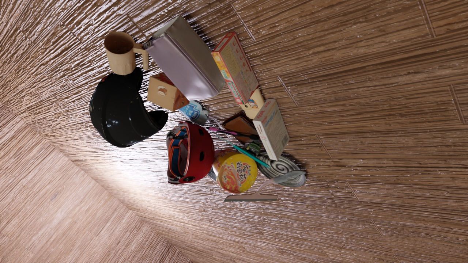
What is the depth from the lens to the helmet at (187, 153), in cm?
113.0
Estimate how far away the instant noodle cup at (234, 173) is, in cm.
112.9
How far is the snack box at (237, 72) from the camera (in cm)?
79.2
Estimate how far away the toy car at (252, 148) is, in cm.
107.3
